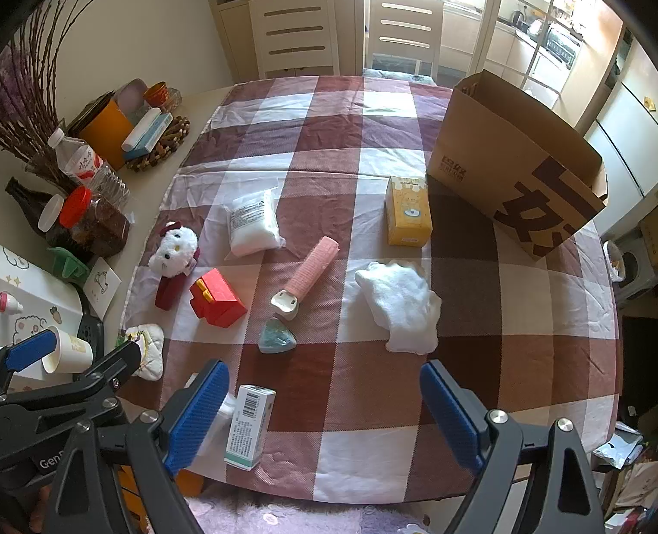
Kindly provide the distance between the spot at 396,103 and the spot at 358,186. Give it in millimetres. ~261mm
Kindly provide the distance between the spot at 255,424 and the spot at 234,249. Give it in millimetres. ~204mm
Kindly provide the distance between the spot at 334,464 and the spot at 302,260. Give it in millimetres. ~249mm
Depth to the spot at 255,424, please. Give it in millimetres. ~224mm
How far into the scene is the spot at 358,186, counting from the camera (millimetres)? ~375mm
I'm trying to tell which is farther from the camera, the spot at 396,103 or the spot at 302,260. the spot at 396,103
